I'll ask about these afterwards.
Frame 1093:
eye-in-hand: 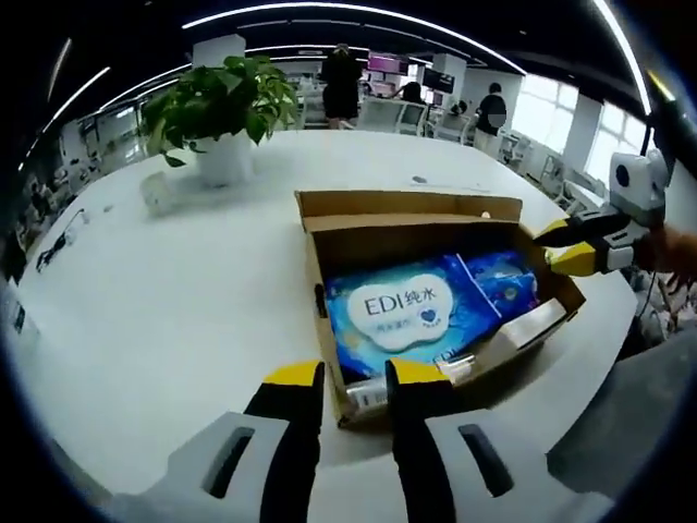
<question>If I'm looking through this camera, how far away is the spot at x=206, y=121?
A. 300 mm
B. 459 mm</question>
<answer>A</answer>
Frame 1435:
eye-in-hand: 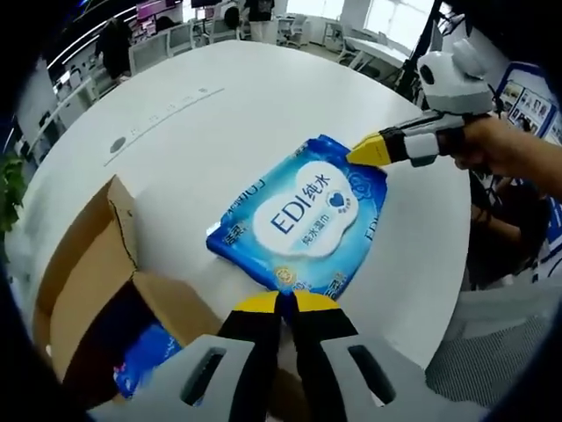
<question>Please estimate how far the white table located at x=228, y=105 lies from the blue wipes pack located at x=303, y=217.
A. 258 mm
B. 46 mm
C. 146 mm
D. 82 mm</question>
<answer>A</answer>
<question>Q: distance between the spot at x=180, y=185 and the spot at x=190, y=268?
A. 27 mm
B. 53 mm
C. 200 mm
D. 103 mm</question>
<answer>D</answer>
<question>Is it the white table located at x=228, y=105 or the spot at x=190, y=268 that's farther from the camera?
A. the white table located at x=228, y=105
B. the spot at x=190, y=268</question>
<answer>A</answer>
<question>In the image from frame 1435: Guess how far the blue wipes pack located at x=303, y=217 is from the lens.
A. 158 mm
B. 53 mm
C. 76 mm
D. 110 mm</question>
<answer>A</answer>
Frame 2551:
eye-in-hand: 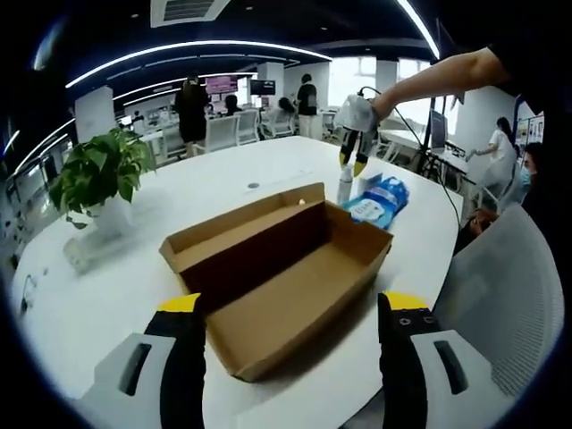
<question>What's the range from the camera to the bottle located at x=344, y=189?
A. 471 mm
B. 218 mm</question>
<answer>A</answer>
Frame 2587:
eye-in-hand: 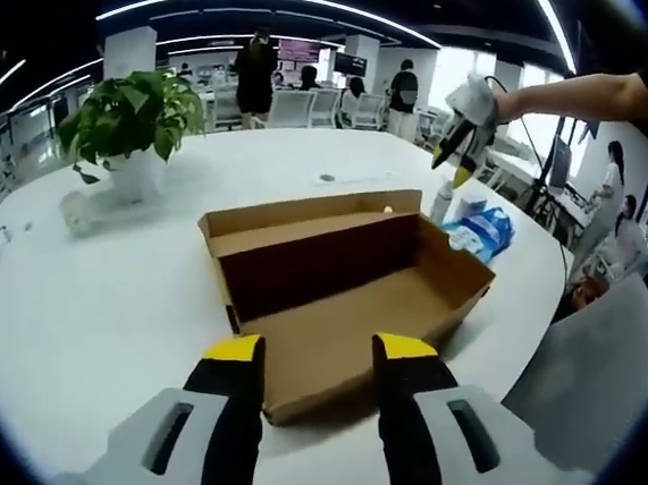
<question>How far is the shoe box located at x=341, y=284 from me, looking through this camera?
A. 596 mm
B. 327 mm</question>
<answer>B</answer>
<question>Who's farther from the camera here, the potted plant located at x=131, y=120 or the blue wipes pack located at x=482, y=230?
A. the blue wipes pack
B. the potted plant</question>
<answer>A</answer>
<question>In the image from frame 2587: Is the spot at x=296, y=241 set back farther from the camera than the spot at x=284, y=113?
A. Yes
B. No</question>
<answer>B</answer>
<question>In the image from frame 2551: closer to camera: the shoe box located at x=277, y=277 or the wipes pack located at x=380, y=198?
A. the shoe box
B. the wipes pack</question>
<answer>A</answer>
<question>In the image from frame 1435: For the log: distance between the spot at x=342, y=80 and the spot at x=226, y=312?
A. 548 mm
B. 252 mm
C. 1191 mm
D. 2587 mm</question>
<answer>A</answer>
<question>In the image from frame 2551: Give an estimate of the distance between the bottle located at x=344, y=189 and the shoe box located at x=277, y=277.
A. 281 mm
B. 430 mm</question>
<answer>A</answer>
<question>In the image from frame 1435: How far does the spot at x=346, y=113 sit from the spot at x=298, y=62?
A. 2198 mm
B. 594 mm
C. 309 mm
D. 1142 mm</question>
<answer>C</answer>
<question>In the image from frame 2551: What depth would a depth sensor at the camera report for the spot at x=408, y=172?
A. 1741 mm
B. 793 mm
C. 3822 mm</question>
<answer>B</answer>
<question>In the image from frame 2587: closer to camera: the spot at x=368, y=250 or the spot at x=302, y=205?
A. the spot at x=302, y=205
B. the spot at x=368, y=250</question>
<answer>B</answer>
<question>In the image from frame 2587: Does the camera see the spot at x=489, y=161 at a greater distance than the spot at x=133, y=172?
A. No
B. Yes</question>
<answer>B</answer>
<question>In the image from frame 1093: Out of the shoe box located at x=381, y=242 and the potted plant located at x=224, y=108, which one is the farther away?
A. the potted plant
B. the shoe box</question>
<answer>A</answer>
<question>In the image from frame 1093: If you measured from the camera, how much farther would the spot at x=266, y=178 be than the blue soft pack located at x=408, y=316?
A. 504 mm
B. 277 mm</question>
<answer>B</answer>
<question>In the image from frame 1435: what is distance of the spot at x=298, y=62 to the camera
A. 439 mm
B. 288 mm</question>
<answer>A</answer>
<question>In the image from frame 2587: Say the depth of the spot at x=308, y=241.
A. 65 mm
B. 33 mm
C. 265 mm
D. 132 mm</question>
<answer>C</answer>
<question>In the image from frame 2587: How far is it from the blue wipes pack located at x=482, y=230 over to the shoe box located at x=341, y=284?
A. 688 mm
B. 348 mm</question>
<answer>B</answer>
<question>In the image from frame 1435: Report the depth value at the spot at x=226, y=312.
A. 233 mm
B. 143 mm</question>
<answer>B</answer>
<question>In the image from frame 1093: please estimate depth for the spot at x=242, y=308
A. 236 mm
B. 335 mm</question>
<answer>A</answer>
